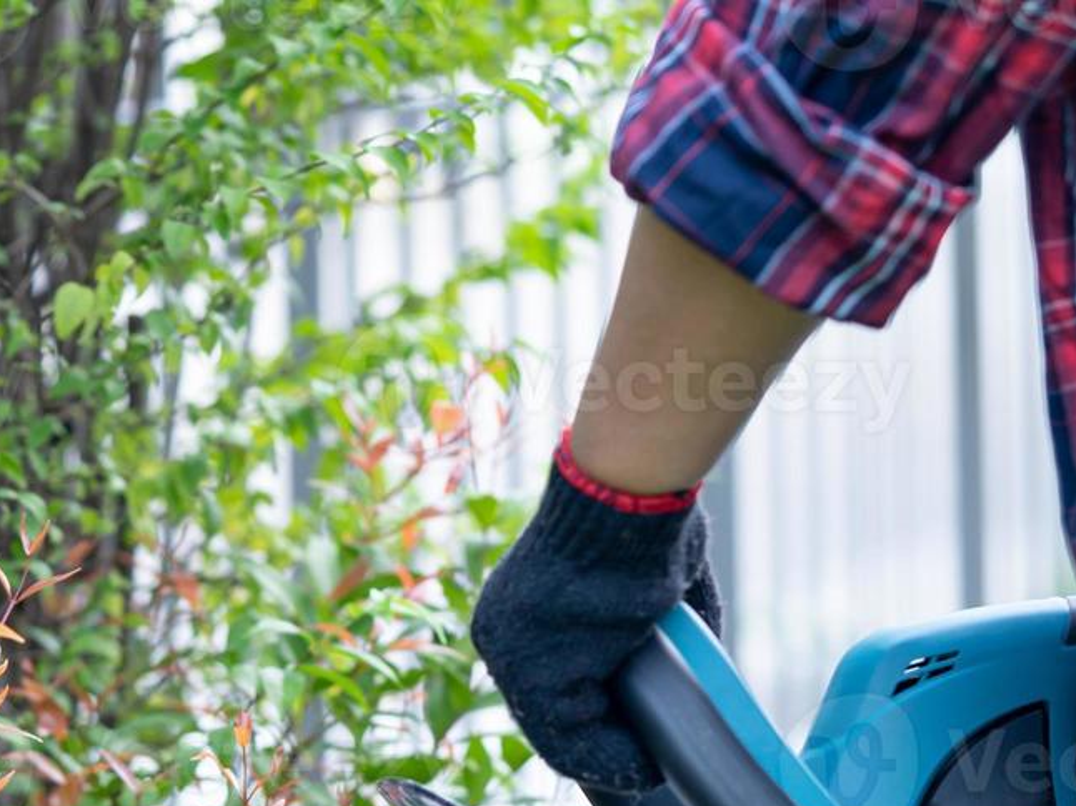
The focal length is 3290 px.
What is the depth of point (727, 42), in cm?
112.1
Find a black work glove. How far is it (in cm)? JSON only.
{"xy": [588, 616], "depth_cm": 126.3}
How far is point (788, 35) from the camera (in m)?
1.108
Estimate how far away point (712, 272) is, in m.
1.138
